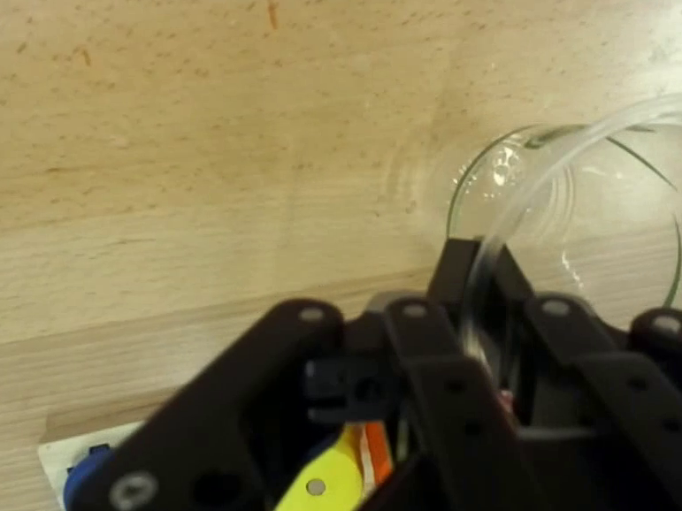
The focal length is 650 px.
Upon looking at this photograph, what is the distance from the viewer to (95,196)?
0.835 ft

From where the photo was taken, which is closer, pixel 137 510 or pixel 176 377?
pixel 137 510

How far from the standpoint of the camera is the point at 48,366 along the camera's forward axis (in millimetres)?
275

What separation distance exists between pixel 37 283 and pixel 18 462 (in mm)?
87

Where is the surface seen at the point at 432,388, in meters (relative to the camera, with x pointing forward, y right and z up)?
(0.096, 0.014, -0.020)

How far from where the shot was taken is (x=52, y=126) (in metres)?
0.25

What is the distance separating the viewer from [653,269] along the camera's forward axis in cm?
30.5

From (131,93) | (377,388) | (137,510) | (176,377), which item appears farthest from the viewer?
(176,377)

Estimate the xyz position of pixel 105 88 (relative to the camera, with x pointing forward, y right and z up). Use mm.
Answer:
(243, -86, 62)

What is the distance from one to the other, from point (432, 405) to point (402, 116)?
0.18 meters

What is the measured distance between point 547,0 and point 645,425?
20.4cm

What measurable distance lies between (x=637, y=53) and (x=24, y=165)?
0.794ft

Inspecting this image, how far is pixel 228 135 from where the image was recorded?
25.1 centimetres

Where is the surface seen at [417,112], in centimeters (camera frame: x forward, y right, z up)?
(25.4, 3.0, 5.6)

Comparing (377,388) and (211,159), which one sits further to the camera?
(211,159)

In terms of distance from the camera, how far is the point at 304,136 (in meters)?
0.25

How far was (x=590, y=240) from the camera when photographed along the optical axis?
0.30 metres

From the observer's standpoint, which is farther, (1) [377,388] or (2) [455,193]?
(2) [455,193]

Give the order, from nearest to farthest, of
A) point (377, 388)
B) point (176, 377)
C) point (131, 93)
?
1. point (377, 388)
2. point (131, 93)
3. point (176, 377)

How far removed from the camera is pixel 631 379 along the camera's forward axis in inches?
3.76

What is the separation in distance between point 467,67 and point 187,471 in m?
0.21

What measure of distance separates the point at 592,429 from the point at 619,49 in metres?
0.21

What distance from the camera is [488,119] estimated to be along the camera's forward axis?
0.846ft
